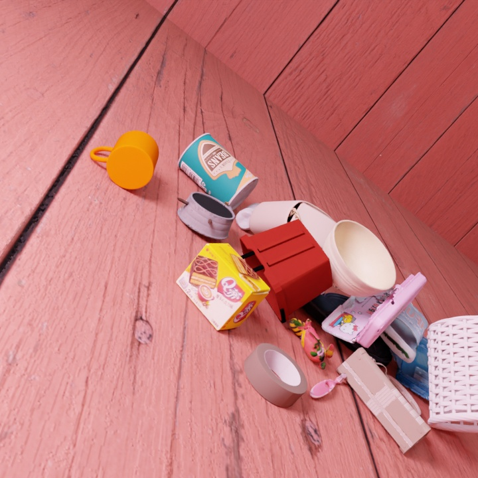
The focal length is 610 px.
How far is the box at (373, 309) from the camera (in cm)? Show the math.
Endpoints: (349, 342), (420, 272)
Actual size ≈ 18.4 cm
Size in pixels = sqrt((420 - 349)^2 + (342 - 272)^2) = 100 px
Depth = focal length * actual size / size in pixels = 610 * 18.4 / 100 = 112.2 cm
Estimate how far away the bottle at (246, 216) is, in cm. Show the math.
Endpoints: (254, 203), (243, 230)
Actual size ≈ 6.4 cm
Size in pixels = sqrt((254 - 243)^2 + (230 - 203)^2) = 29 px
Depth = focal length * actual size / size in pixels = 610 * 6.4 / 29 = 134.6 cm
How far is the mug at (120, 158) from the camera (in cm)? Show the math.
Endpoints: (107, 173), (158, 147)
Actual size ≈ 9.9 cm
Size in pixels = sqrt((158 - 107)^2 + (173 - 147)^2) = 57 px
Depth = focal length * actual size / size in pixels = 610 * 9.9 / 57 = 105.9 cm
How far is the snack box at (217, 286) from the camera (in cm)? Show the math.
Endpoints: (195, 256), (250, 315)
Actual size ≈ 12.0 cm
Size in pixels = sqrt((250 - 195)^2 + (315 - 256)^2) = 81 px
Depth = focal length * actual size / size in pixels = 610 * 12.0 / 81 = 90.4 cm
